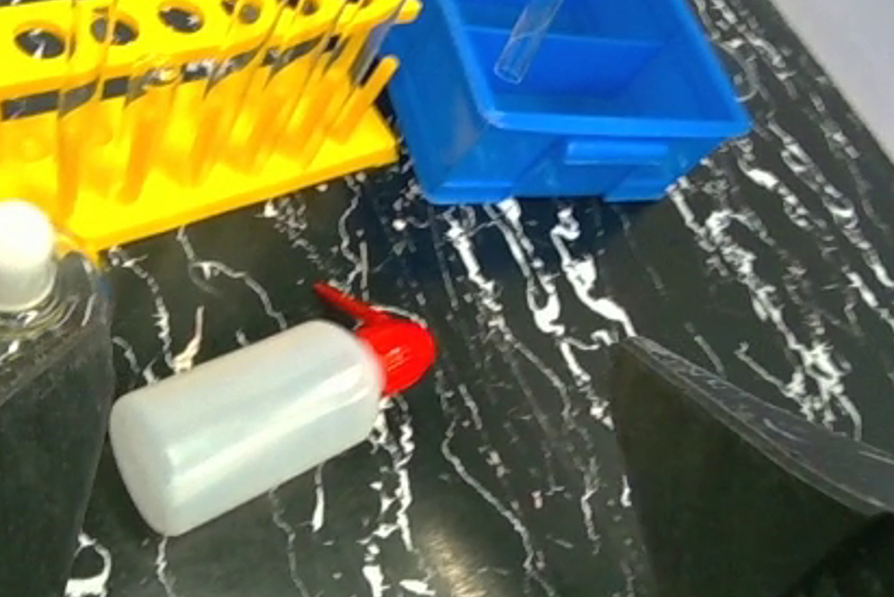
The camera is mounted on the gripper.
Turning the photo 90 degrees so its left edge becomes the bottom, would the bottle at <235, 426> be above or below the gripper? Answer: Below
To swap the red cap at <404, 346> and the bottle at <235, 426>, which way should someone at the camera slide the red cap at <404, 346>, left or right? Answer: Left
